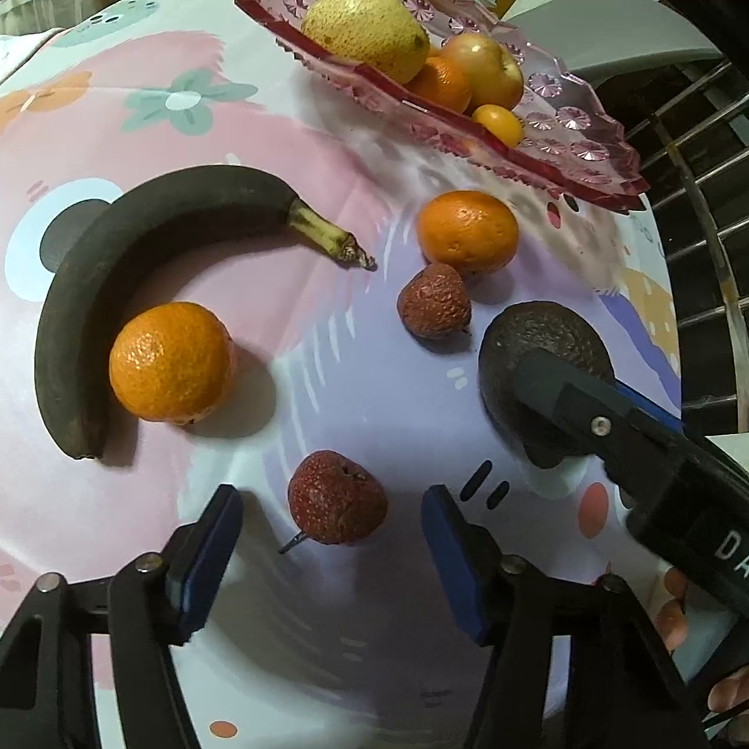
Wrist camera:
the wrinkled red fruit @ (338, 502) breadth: 3 centimeters.
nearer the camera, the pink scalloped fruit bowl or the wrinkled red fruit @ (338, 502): The wrinkled red fruit.
